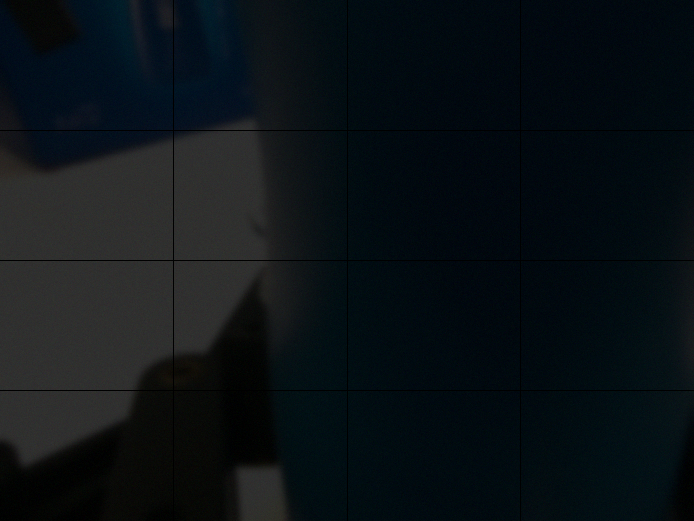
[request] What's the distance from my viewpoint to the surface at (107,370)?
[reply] The depth is 18.9 centimetres.
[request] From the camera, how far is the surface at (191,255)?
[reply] About 26.2 centimetres.
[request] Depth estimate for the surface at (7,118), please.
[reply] It's 38.1 centimetres away.
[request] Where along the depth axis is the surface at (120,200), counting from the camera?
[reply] About 32.6 centimetres from the camera.
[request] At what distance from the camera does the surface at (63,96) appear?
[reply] The depth is 37.0 centimetres.
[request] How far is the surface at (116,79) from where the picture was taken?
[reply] Roughly 38.9 centimetres from the viewpoint.
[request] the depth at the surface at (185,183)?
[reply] 35.0 centimetres from the camera.
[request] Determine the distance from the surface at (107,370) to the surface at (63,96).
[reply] ~27.3 centimetres
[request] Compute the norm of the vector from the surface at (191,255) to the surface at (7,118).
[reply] I'd say 23.9 centimetres.
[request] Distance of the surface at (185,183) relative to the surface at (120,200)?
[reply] approx 4.5 centimetres
